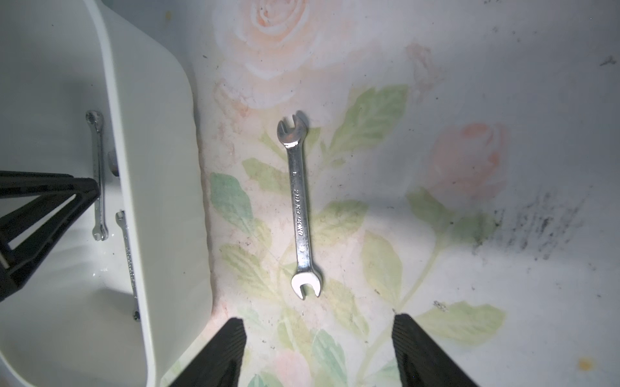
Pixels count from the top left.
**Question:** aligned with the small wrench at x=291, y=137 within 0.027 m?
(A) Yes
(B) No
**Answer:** B

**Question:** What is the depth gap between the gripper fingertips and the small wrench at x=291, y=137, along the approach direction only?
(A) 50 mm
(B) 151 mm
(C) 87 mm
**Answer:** C

